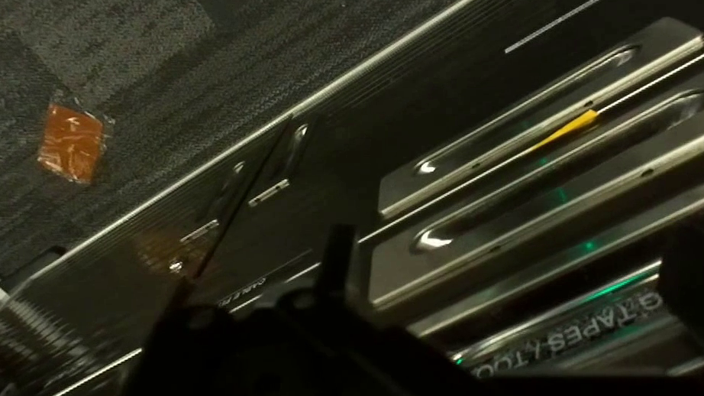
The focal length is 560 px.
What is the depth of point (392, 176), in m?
0.388
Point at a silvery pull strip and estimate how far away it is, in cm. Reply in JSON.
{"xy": [611, 290], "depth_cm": 18.3}
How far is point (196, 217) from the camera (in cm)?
65.9
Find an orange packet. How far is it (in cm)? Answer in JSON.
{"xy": [73, 142], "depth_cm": 108.8}
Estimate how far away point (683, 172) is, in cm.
21.4
